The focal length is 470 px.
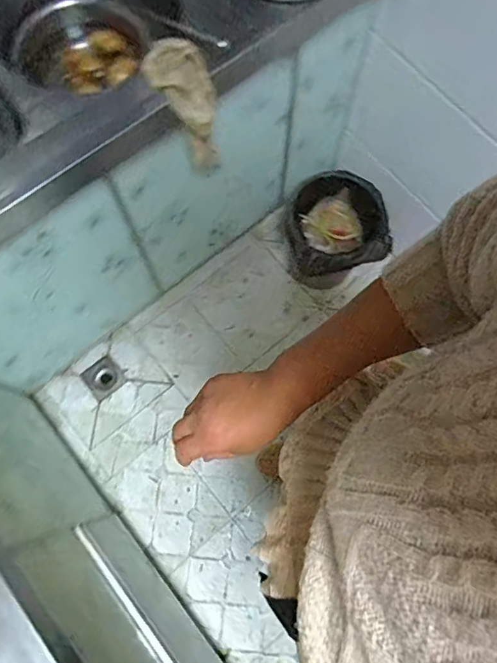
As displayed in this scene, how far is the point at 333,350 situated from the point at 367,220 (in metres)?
0.951

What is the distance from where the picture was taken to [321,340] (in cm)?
44.0

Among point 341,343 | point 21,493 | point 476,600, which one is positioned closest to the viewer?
point 476,600

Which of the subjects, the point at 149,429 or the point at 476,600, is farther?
the point at 149,429

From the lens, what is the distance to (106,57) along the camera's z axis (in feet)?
3.087

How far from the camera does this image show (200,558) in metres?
1.259

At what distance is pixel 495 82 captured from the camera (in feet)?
3.035

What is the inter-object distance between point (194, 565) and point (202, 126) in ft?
3.507

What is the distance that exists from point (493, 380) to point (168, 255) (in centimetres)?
113.3

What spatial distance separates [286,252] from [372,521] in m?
1.259

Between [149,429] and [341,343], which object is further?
[149,429]

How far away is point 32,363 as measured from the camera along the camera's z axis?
112.7cm

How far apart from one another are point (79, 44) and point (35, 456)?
0.833m

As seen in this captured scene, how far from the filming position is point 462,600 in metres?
0.206

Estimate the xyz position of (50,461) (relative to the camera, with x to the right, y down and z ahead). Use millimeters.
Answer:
(-454, 297, 1087)

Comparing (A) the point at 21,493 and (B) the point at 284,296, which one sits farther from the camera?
(B) the point at 284,296

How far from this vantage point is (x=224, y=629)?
1202mm

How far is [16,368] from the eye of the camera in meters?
1.105

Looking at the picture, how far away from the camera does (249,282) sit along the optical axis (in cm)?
145.9

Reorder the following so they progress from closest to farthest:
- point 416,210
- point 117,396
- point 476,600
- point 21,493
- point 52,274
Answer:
point 476,600 < point 21,493 < point 52,274 < point 416,210 < point 117,396

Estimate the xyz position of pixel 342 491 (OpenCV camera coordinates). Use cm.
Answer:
(5.5, 9.4, 27.7)

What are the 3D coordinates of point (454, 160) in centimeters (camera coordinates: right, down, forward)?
(48.9, -40.5, 112.8)

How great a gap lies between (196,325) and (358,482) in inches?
46.62
